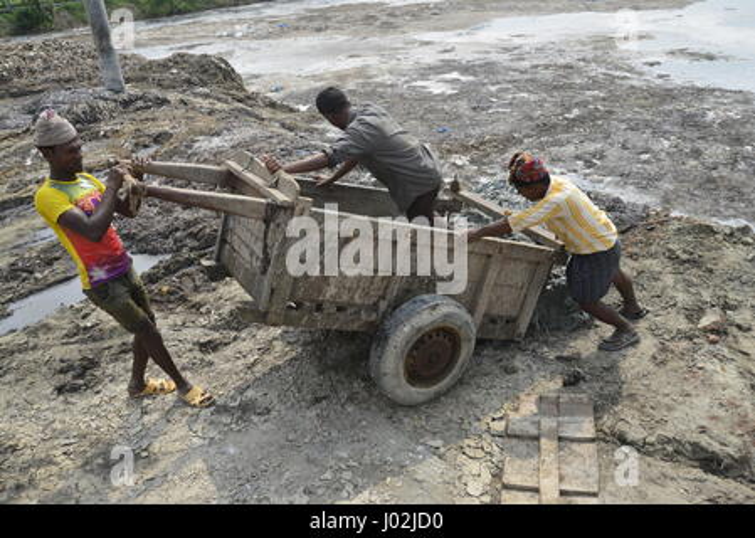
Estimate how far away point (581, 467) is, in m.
3.252
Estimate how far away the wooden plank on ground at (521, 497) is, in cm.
314.3
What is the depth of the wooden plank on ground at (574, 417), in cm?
356.1
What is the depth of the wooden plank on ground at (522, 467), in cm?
331.1
